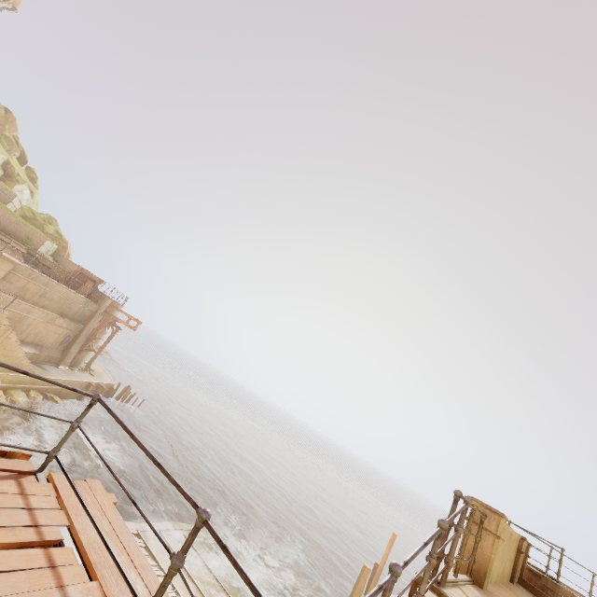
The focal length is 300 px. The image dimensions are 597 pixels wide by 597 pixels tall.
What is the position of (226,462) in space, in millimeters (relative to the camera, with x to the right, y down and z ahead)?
(-9120, 20652, 37656)

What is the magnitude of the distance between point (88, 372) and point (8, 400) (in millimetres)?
11100

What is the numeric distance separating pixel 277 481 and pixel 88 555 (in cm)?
4734

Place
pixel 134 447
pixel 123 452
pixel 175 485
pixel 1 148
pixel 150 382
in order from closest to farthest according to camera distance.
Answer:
pixel 175 485 → pixel 123 452 → pixel 134 447 → pixel 1 148 → pixel 150 382

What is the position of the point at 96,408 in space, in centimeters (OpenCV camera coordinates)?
(-1992, 1081, 2944)

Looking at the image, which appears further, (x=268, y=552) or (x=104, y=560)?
(x=268, y=552)

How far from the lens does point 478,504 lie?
5.43 meters

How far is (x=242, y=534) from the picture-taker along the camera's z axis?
22.3m

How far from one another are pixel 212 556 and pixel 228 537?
322 centimetres

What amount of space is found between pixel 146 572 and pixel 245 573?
161 centimetres

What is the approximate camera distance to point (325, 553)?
28.0 m

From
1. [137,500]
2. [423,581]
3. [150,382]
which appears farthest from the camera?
[150,382]

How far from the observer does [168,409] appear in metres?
46.4

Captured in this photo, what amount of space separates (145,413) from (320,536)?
2471 centimetres

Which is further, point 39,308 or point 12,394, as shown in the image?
point 39,308

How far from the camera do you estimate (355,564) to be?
2986 cm

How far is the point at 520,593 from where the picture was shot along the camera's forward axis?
7.06m

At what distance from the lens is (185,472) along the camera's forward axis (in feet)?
88.6

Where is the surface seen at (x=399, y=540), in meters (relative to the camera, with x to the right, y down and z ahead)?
(18.43, 44.07, 54.34)

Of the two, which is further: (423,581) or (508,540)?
(508,540)

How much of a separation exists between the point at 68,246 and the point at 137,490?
2506 cm

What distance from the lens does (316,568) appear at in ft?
78.7

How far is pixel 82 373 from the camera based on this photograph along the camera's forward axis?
27938mm
